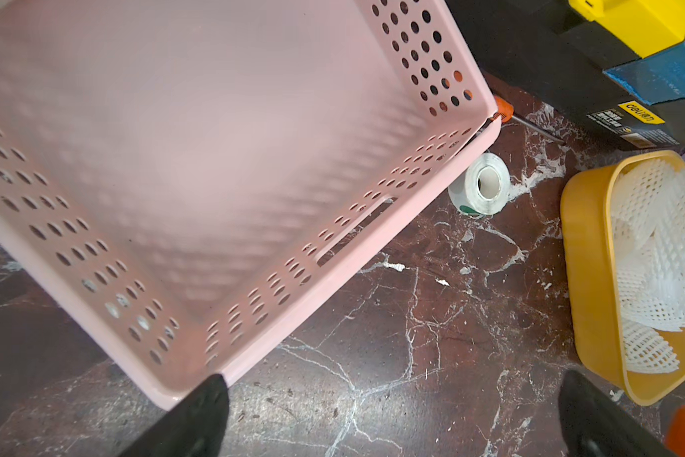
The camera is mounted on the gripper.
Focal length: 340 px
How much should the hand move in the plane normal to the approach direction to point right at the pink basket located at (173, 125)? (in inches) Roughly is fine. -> Left: 6 inches, up: 1 inch
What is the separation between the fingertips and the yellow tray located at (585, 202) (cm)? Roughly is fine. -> Approx. 33 centimeters
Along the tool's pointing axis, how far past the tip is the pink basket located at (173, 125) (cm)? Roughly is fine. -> Approx. 16 centimeters
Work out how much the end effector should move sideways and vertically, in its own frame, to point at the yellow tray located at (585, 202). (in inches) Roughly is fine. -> Right: 8 inches, down: 3 inches
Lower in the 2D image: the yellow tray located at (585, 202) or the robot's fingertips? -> The robot's fingertips
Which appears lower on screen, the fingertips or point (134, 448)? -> Point (134, 448)
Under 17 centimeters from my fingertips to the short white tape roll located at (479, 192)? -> No
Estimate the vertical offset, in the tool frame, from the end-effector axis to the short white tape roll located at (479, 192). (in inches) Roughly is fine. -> Down: 2 inches
